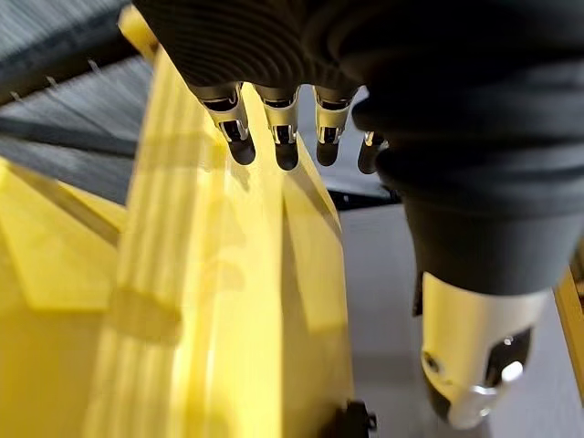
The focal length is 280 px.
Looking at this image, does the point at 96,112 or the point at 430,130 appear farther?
the point at 96,112

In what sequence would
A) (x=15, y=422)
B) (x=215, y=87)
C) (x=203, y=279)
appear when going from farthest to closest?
(x=15, y=422) > (x=203, y=279) > (x=215, y=87)

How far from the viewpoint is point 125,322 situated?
0.488ft

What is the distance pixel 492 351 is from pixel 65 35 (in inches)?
15.76

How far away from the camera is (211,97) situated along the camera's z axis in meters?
0.109

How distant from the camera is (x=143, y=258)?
157 mm

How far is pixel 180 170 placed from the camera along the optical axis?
168 mm

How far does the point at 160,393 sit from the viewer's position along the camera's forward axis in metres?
0.132

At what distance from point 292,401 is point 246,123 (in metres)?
0.216

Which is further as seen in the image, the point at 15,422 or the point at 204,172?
the point at 15,422

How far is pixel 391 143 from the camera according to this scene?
0.198 ft

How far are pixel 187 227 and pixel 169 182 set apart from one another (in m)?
0.034

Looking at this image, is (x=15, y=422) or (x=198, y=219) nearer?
(x=198, y=219)

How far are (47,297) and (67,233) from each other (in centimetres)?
9.5

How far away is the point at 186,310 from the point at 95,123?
2.416 ft

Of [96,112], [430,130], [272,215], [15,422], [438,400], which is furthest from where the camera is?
[96,112]

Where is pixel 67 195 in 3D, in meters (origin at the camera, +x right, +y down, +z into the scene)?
(-0.350, -0.060, 0.433)

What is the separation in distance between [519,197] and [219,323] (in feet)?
0.464

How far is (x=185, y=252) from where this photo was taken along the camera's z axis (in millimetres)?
150

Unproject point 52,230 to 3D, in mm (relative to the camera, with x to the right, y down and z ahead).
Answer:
(-350, -7, 407)

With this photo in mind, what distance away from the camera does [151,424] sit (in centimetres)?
12.9

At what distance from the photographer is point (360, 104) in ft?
0.204

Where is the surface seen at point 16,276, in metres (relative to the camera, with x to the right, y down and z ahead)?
(-0.357, 0.052, 0.360)
